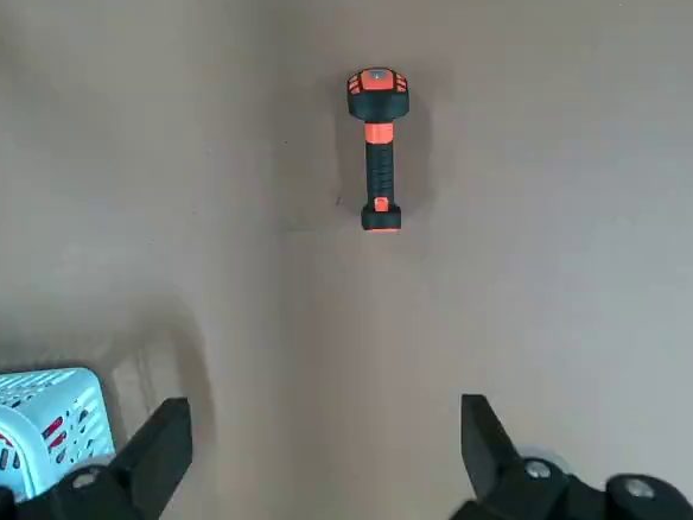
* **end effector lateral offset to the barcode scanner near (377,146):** 33 millimetres to the right
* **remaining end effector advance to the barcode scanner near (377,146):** 383 millimetres
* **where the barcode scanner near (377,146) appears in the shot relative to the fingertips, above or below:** Above
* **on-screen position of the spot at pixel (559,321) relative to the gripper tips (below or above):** Above
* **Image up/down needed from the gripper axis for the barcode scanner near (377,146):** Up
